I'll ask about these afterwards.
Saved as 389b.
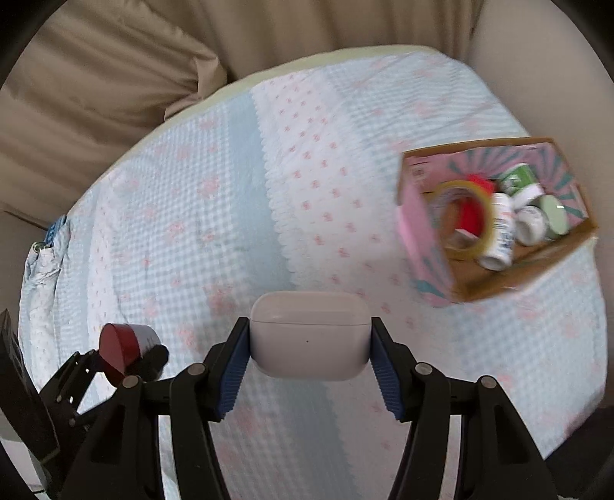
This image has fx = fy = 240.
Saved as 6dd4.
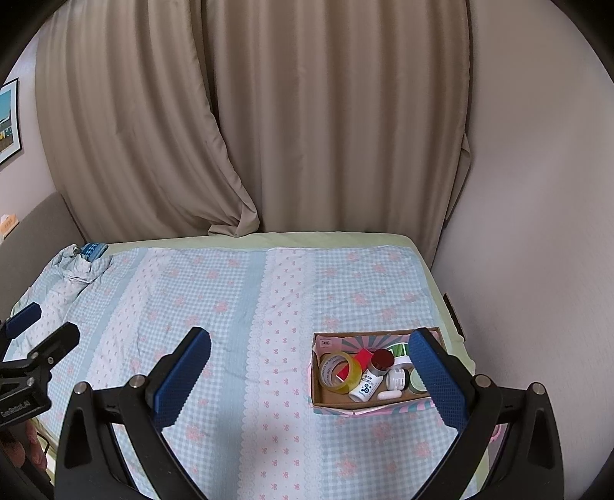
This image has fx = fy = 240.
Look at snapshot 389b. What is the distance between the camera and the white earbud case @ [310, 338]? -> Roughly 9.1 centimeters from the viewpoint.
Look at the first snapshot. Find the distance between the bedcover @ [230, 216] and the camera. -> I'd estimate 36.3 centimeters.
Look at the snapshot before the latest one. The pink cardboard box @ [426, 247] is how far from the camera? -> About 22.5 centimeters.
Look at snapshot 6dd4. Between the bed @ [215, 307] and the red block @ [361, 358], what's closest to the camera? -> Should be the red block.
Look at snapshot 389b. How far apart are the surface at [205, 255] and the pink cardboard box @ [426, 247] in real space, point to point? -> Around 31.7 centimeters, point to point.
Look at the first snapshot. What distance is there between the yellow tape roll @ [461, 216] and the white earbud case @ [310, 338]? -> roughly 27.5 centimeters
